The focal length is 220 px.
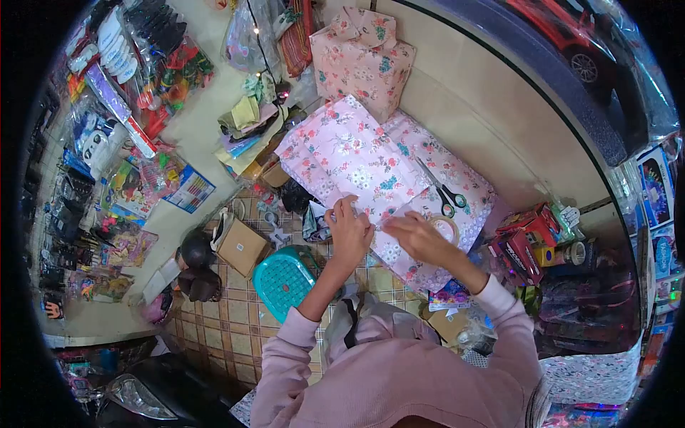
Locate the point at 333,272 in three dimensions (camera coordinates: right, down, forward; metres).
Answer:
(-0.043, 0.111, 0.393)

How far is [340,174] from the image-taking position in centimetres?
46.9

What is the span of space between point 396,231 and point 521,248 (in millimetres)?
291

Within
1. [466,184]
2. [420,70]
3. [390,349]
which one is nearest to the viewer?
[390,349]

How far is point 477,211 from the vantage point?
49.3 cm

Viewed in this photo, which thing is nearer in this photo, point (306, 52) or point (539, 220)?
point (539, 220)

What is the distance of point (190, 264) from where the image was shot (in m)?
1.19

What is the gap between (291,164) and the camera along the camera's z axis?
50.3cm

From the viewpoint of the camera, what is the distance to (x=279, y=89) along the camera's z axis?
87.0 centimetres

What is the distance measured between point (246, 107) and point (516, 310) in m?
1.20

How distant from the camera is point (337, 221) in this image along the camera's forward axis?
0.42 meters

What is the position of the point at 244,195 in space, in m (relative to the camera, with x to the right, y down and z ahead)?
(-0.864, -0.127, 1.520)

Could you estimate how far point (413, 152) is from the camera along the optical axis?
52.0 cm

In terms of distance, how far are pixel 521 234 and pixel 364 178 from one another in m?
0.38

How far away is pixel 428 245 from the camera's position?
15.00 inches

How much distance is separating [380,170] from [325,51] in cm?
29.6

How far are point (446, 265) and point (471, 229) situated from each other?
0.17 meters

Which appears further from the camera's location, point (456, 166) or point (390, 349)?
point (456, 166)

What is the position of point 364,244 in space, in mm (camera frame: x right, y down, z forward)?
(14, 63, 419)

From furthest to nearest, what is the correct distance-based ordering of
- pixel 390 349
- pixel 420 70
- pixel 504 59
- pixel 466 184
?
1. pixel 466 184
2. pixel 420 70
3. pixel 390 349
4. pixel 504 59

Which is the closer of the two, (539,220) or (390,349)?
(390,349)

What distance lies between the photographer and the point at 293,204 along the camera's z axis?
1213 millimetres

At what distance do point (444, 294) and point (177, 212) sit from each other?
4.980 feet
